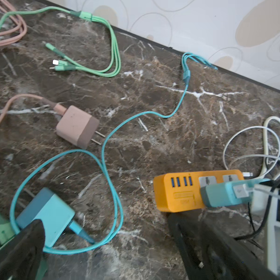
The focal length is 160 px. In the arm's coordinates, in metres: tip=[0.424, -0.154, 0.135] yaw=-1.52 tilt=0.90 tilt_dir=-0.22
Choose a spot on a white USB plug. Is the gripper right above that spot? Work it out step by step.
White USB plug: pixel (240, 191)
Going straight down, the gripper lands at: (88, 219)
Gap right in the image ≈ 0.164 m
Gap up in the image ≈ 0.029 m
Image right, in the arm's axes = (cos(yaw), sin(yaw)) = (cos(-1.52), sin(-1.52)) = (0.051, -0.999)
Image up, in the arm's axes = (-sin(yaw), cos(yaw)) = (0.999, 0.051)
Move = gap right × image right + gap up × image up = 0.164 × (0.051, -0.999) + 0.029 × (0.999, 0.051) = (0.037, -0.162) m
New position = tip + move = (0.424, -0.154) + (0.037, -0.162) = (0.461, -0.316) m
Distance to move = √(0.037² + (-0.162)²) = 0.166 m
Lined up (within 0.02 m)? 0.166 ≥ 0.02, so no
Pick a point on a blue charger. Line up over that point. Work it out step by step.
Blue charger: pixel (46, 213)
Going straight down, the gripper lands at: (88, 219)
Gap right in the image ≈ -0.049 m
Gap up in the image ≈ 0.008 m
Image right, in the arm's axes = (cos(yaw), sin(yaw)) = (cos(-1.52), sin(-1.52)) = (0.051, -0.999)
Image up, in the arm's axes = (-sin(yaw), cos(yaw)) = (0.999, 0.051)
Move = gap right × image right + gap up × image up = -0.049 × (0.051, -0.999) + 0.008 × (0.999, 0.051) = (0.005, 0.049) m
New position = tip + move = (0.424, -0.154) + (0.005, 0.049) = (0.429, -0.105) m
Distance to move = √(0.005² + 0.049²) = 0.049 m
Lined up to begin with (within 0.02 m)? 0.049 ≥ 0.02, so no
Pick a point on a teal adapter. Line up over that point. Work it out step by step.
Teal adapter: pixel (224, 194)
Going straight down, the gripper lands at: (88, 219)
Gap right in the image ≈ 0.153 m
Gap up in the image ≈ 0.027 m
Image right, in the arm's axes = (cos(yaw), sin(yaw)) = (cos(-1.52), sin(-1.52)) = (0.051, -0.999)
Image up, in the arm's axes = (-sin(yaw), cos(yaw)) = (0.999, 0.051)
Move = gap right × image right + gap up × image up = 0.153 × (0.051, -0.999) + 0.027 × (0.999, 0.051) = (0.035, -0.151) m
New position = tip + move = (0.424, -0.154) + (0.035, -0.151) = (0.459, -0.305) m
Distance to move = √(0.035² + (-0.151)²) = 0.155 m
Lined up to begin with (within 0.02 m)? 0.155 ≥ 0.02, so no
